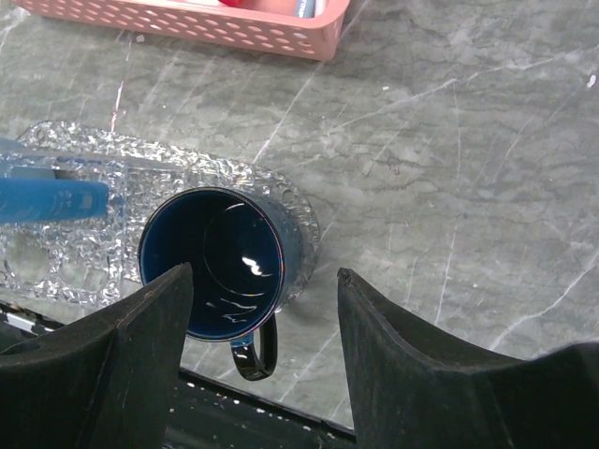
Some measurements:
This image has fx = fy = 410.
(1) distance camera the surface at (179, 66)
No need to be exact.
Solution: approx. 0.32 m
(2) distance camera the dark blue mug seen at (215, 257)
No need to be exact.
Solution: approx. 0.31 m
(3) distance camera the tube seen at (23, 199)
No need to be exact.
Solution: approx. 0.24 m
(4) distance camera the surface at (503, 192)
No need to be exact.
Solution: approx. 0.28 m
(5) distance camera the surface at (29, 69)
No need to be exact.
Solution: approx. 0.35 m
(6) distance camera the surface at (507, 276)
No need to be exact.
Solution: approx. 0.29 m
